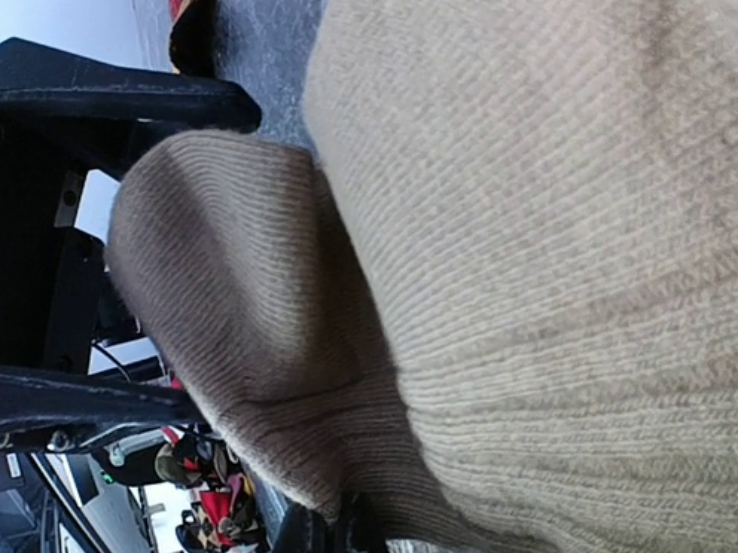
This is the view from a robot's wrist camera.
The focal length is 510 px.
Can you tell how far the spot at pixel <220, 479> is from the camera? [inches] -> 29.9
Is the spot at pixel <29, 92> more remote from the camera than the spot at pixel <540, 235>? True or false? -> true
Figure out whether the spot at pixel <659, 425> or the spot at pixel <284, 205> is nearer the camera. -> spot at pixel <659, 425>
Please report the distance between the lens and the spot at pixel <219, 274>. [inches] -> 3.4
